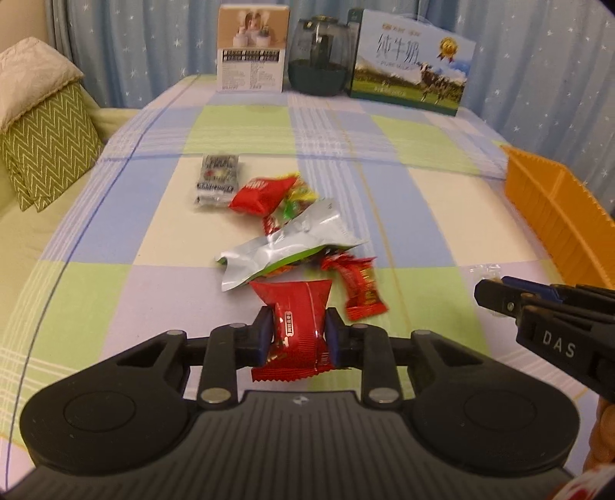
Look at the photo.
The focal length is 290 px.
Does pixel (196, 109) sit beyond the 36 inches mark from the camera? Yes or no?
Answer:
no
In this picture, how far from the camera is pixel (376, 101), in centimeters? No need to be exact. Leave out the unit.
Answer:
55
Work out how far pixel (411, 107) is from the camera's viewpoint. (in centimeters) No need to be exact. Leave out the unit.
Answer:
56
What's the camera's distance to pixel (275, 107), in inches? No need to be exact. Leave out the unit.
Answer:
18
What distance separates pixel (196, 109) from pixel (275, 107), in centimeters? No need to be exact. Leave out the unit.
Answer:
14
